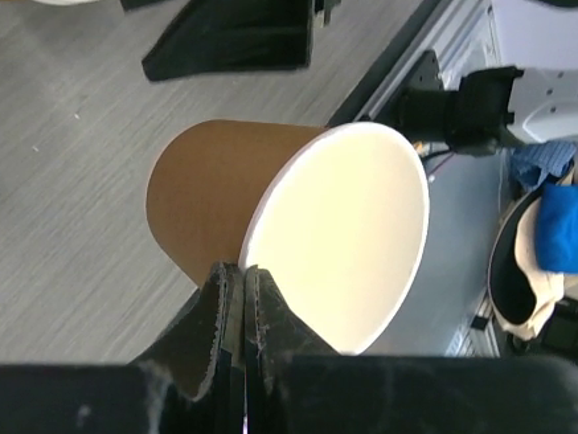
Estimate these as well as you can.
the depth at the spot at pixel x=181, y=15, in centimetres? That's 22.9 cm.
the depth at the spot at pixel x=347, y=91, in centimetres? It's about 55.5 cm away.
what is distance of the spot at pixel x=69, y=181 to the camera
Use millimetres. That's 330 mm.
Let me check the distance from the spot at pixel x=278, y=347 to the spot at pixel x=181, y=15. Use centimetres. Around 18.8 cm.
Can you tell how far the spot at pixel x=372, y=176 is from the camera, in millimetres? Approximately 186 mm.
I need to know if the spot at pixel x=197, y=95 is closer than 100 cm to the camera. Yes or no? yes
